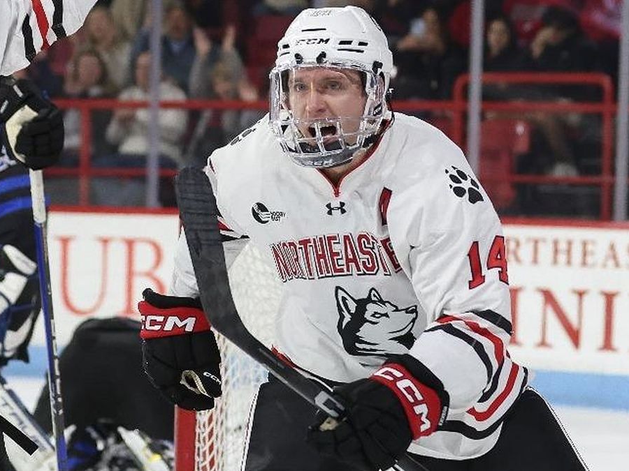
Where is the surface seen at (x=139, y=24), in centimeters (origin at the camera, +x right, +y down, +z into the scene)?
(-71, -86, 1310)

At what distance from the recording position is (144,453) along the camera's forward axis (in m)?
6.52

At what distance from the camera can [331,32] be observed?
4340mm

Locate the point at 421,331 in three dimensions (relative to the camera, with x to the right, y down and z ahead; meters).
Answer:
(0.15, 0.13, 4.43)

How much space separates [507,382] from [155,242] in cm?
702

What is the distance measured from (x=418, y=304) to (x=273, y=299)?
1463 millimetres

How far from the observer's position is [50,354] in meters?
5.62

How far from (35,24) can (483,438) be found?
3.12 ft

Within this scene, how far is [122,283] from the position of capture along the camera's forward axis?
1125 centimetres

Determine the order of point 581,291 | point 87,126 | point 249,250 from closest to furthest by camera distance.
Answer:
point 249,250 → point 581,291 → point 87,126

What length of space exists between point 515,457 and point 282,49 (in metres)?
0.64

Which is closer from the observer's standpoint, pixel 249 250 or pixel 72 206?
pixel 249 250

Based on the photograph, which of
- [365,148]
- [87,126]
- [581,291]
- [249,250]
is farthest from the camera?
[87,126]

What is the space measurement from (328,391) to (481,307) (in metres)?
0.23

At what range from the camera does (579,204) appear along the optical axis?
37.5 ft

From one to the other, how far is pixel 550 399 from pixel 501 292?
20.5 ft

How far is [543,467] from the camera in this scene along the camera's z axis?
4.30 metres

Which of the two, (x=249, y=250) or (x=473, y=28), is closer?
(x=249, y=250)

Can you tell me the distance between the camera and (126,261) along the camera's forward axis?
11278mm

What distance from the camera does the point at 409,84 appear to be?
40.3ft

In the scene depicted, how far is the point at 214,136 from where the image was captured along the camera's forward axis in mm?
12706

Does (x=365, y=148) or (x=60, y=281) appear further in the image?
(x=60, y=281)

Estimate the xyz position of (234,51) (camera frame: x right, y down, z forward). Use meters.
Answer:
(-0.32, -0.75, 13.14)
